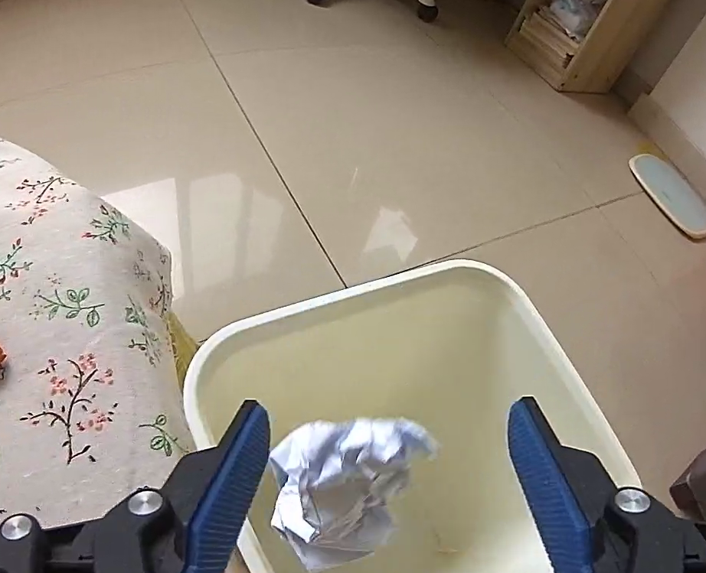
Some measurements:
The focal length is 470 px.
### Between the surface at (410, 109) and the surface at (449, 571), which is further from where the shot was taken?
The surface at (410, 109).

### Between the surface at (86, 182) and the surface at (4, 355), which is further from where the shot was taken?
The surface at (86, 182).

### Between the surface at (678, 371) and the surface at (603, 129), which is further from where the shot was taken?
The surface at (603, 129).

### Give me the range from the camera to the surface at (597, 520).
6.7 centimeters.

